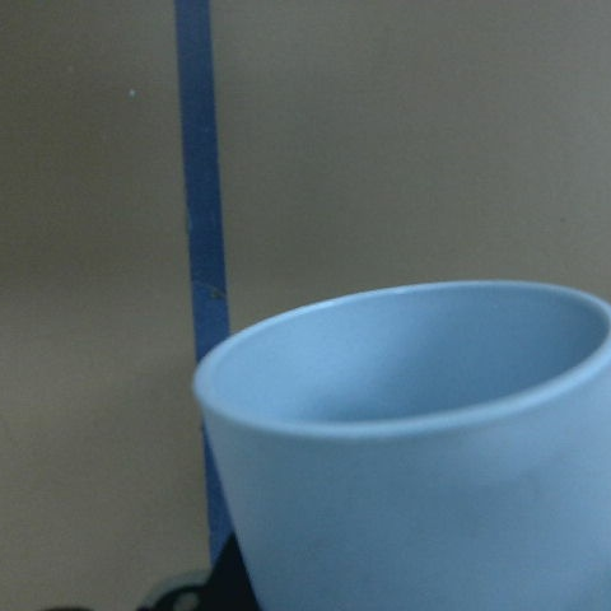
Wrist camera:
What's the move from fingertips to the cup, per gripper axis in centimeters? Format: JSON Use signs: + is left and up and forward.
Answer: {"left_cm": 0.6, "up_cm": 4.2, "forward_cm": -5.9}
